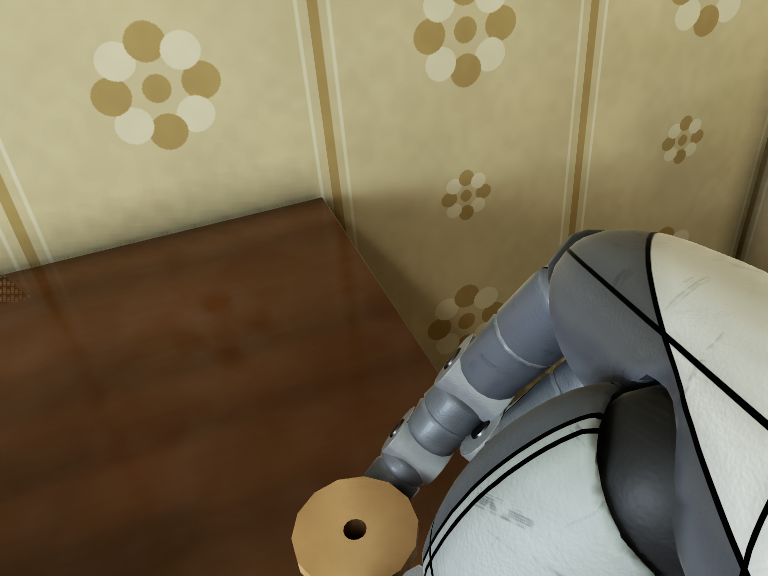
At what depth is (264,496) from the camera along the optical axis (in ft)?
1.163

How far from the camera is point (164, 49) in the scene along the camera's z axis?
507 mm

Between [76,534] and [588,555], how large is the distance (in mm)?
332

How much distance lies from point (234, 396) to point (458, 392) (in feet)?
0.884

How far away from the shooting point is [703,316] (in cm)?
8.6

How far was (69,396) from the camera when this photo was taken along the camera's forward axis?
0.427m

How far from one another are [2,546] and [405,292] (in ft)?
1.474

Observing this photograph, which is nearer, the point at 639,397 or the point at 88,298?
the point at 639,397

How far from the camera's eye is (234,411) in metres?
0.406

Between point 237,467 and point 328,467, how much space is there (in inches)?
1.97

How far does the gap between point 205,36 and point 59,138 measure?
0.440ft

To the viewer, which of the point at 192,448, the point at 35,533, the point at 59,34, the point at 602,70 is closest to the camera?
the point at 35,533

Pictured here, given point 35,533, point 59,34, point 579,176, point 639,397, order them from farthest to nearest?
point 579,176
point 59,34
point 35,533
point 639,397

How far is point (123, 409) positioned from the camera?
1.359 feet

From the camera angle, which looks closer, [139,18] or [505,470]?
[505,470]

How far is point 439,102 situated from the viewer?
612mm

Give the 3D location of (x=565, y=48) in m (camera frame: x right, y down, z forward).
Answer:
(0.167, -0.220, 0.628)

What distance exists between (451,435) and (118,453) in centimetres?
27.3

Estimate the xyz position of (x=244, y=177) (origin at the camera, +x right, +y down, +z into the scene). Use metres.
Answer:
(-0.119, -0.094, 0.584)

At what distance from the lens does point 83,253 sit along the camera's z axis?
0.569 m

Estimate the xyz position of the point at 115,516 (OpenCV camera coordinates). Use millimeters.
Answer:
(-138, 118, 351)

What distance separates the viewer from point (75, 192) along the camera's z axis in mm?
540
